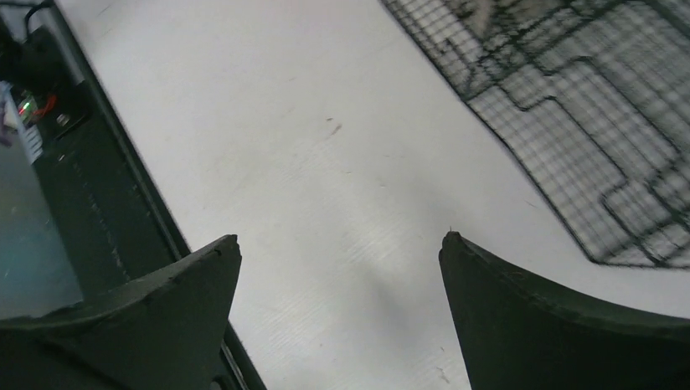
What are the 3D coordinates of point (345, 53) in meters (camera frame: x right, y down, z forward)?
(0.000, -0.180, 0.459)

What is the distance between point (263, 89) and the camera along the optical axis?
47.2 centimetres

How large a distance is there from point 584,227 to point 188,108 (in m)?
0.495

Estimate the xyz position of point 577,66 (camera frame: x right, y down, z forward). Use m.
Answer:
(0.255, -0.141, 0.396)

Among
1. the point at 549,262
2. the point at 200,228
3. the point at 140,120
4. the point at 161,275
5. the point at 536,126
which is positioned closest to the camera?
the point at 161,275

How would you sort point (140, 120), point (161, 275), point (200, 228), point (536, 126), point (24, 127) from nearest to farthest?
point (161, 275)
point (536, 126)
point (200, 228)
point (140, 120)
point (24, 127)

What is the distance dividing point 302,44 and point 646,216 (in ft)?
1.416

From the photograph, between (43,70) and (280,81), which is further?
(43,70)

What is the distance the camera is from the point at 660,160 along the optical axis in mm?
362

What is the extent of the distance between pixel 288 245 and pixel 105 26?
0.460 m

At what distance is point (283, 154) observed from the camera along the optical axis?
0.446 m

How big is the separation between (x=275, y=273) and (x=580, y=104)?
385 mm

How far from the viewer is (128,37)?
53.9 cm

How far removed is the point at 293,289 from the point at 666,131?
0.423 metres

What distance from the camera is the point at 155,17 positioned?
536 mm

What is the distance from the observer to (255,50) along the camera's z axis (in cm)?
48.7

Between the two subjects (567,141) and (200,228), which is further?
(200,228)

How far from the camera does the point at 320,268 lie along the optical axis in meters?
0.407

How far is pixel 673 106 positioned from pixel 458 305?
403 millimetres

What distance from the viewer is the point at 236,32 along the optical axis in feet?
1.640

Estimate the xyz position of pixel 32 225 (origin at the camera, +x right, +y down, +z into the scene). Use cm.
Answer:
(-44.1, 4.3, 50.2)

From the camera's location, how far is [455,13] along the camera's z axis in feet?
1.433

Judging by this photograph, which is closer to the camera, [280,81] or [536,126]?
[536,126]
